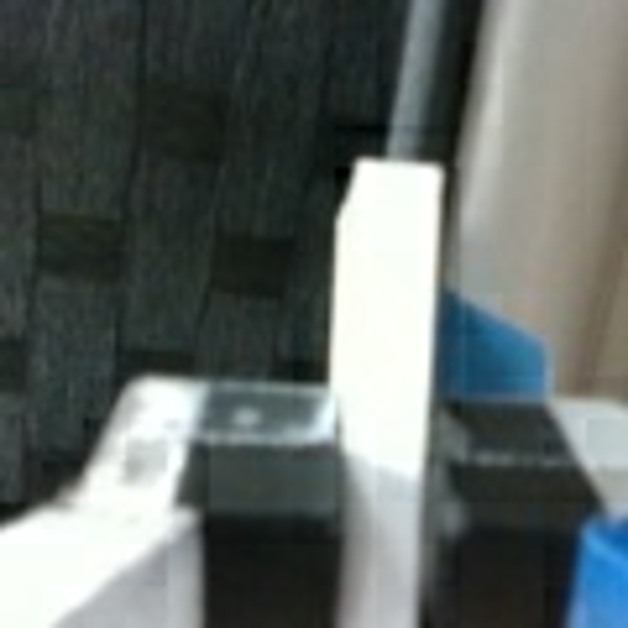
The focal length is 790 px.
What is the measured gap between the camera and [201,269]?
35.4 cm

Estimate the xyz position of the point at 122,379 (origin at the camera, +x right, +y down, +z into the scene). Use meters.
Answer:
(-0.102, 0.019, 0.372)

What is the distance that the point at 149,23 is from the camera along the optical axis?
0.308 meters

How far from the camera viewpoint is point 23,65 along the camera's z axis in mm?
307

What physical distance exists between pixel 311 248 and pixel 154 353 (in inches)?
3.47

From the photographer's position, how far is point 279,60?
0.319 meters

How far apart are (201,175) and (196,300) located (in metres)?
0.058

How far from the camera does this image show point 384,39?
12.68 inches

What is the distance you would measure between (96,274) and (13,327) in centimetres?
4.5

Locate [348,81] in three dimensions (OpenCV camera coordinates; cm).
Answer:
(0.3, -10.6, 32.7)

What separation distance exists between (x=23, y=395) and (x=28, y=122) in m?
0.125

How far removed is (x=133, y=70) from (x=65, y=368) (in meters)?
0.137

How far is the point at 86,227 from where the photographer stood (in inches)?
13.27

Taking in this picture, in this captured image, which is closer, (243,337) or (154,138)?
(154,138)

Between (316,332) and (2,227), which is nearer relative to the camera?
(2,227)

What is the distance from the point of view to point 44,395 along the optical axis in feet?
1.215

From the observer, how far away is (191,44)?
1.025 ft

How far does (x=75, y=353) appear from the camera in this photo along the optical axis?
363 mm

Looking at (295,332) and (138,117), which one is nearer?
(138,117)

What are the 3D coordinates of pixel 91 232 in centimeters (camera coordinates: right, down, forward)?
(-10.5, -4.5, 33.8)

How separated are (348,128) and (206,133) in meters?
0.059
